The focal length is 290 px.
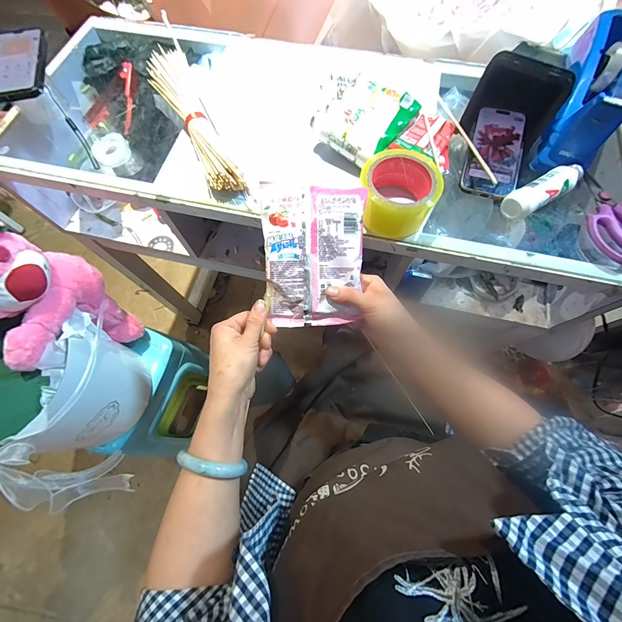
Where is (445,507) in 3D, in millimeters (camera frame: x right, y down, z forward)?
(102, 149, 222)

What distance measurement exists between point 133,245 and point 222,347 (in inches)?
17.04

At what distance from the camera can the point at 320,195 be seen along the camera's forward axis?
0.349 metres

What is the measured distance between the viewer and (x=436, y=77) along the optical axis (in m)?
0.513

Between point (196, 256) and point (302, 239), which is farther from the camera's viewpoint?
point (196, 256)

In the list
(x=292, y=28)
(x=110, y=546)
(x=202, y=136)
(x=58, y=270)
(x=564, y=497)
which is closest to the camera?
(x=564, y=497)

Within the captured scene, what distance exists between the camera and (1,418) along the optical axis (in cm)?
42.0

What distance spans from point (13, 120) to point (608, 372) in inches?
56.31

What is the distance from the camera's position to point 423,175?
0.384 metres

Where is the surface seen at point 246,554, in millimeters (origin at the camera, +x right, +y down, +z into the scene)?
(-47, 175, 211)

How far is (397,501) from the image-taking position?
0.230 m

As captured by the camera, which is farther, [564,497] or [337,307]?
[337,307]

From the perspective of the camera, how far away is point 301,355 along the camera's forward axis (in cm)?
110.6

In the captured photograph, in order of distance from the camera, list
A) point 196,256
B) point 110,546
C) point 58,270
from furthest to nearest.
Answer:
1. point 110,546
2. point 196,256
3. point 58,270

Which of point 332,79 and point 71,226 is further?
point 71,226

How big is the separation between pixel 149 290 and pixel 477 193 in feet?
2.816

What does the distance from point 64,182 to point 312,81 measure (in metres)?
0.417

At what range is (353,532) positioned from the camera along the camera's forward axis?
205 millimetres

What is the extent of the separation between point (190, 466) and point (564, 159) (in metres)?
0.602

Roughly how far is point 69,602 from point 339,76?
147.9cm

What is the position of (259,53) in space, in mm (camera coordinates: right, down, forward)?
(-97, -490, 557)

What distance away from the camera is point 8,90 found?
0.409 metres

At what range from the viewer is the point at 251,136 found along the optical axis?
44.6 centimetres
